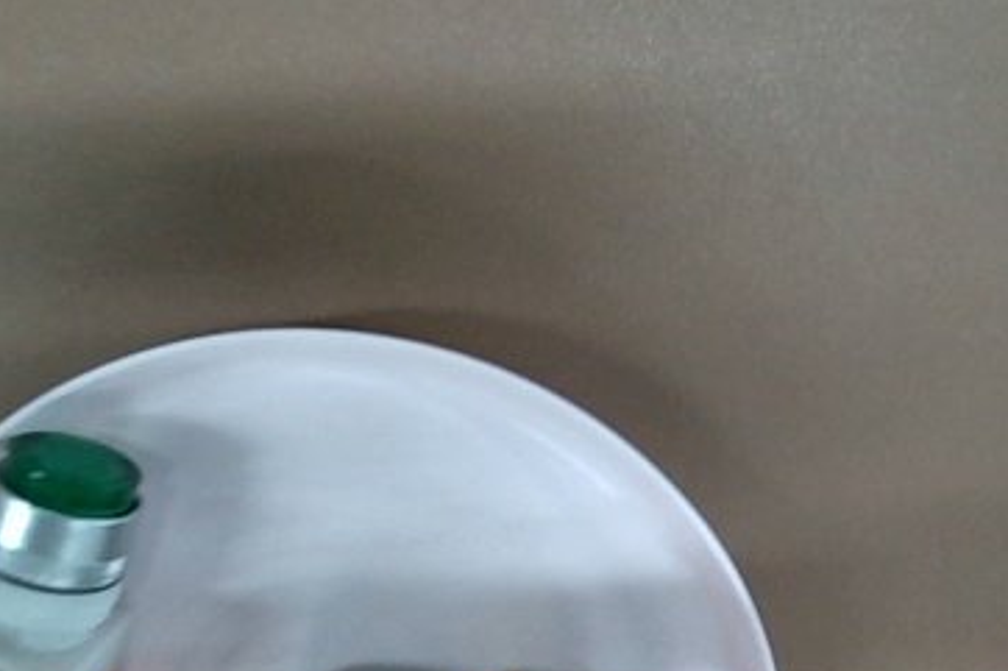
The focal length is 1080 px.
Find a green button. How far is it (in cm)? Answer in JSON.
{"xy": [68, 474], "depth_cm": 19.0}
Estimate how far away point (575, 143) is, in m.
0.202
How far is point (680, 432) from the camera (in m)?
0.220
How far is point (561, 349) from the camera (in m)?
0.214
